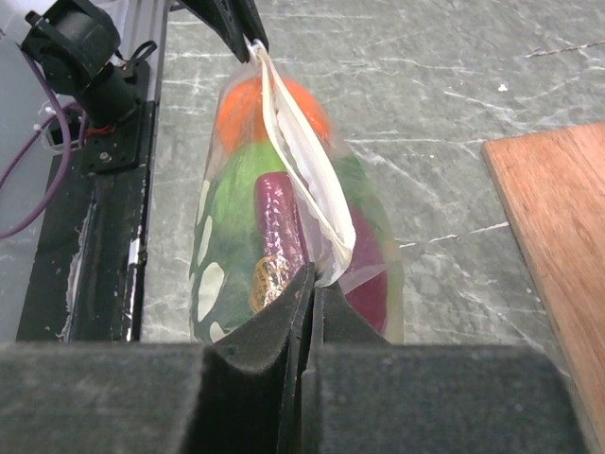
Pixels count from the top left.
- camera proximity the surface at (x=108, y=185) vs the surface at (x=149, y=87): The surface at (x=108, y=185).
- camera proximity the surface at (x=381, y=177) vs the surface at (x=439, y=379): The surface at (x=439, y=379).
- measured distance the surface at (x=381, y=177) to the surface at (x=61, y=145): 41 centimetres.
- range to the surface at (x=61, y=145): 55 centimetres.
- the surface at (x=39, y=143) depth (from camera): 56 centimetres.
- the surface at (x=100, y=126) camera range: 54 centimetres.
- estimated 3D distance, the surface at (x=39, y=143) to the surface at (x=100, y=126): 10 centimetres.
